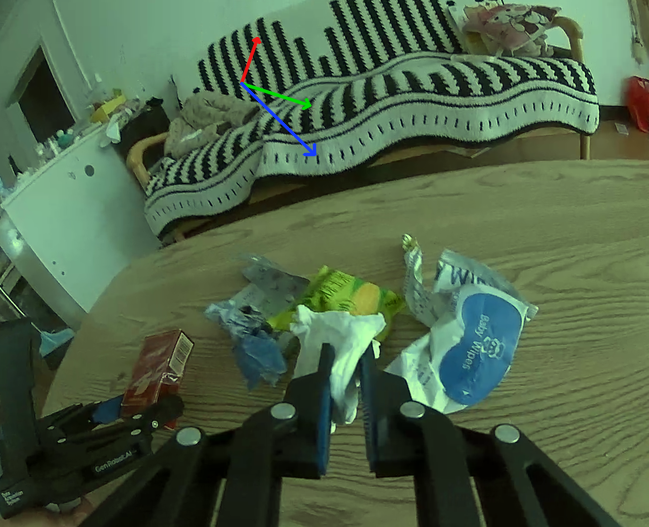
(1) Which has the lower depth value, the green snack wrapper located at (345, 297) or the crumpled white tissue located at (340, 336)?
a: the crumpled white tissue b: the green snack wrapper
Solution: a: the crumpled white tissue
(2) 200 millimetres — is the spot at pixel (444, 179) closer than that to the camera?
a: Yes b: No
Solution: b: No
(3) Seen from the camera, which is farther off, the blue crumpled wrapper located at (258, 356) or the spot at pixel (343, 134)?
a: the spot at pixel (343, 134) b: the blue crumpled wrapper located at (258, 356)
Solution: a: the spot at pixel (343, 134)
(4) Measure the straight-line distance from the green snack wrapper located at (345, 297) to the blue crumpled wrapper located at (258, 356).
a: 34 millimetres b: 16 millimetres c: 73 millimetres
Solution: c: 73 millimetres
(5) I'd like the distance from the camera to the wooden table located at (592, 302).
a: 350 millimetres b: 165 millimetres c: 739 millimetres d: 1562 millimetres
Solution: b: 165 millimetres
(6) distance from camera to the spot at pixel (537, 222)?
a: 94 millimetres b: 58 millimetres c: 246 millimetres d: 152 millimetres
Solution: c: 246 millimetres
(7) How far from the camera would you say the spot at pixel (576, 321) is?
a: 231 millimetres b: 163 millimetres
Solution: b: 163 millimetres
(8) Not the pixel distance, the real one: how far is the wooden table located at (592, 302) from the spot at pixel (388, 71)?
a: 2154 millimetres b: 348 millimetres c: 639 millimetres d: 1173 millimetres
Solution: d: 1173 millimetres
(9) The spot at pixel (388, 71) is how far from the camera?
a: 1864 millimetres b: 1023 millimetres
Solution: b: 1023 millimetres
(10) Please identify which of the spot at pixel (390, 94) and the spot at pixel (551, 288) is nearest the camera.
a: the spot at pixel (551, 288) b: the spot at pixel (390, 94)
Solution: a: the spot at pixel (551, 288)
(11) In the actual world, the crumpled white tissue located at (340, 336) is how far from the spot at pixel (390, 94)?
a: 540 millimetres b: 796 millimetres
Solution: b: 796 millimetres
